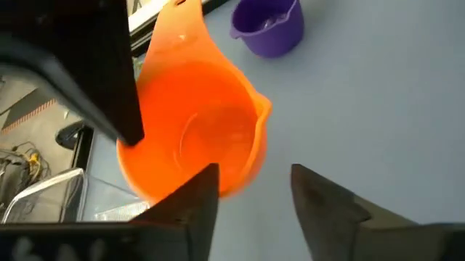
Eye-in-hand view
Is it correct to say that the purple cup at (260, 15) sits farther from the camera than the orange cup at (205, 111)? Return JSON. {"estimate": "yes"}
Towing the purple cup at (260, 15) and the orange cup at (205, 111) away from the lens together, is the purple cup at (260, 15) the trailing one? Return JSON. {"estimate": "no"}
